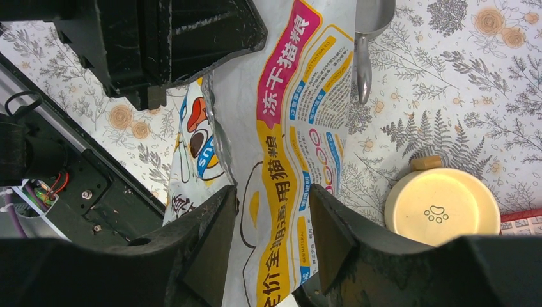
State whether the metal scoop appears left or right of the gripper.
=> Hmm, right.
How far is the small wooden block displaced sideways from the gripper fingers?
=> 195 mm to the right, more or less.
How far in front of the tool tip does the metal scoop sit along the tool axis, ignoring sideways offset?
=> The metal scoop is 340 mm ahead.
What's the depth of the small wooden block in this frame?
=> 351 mm.
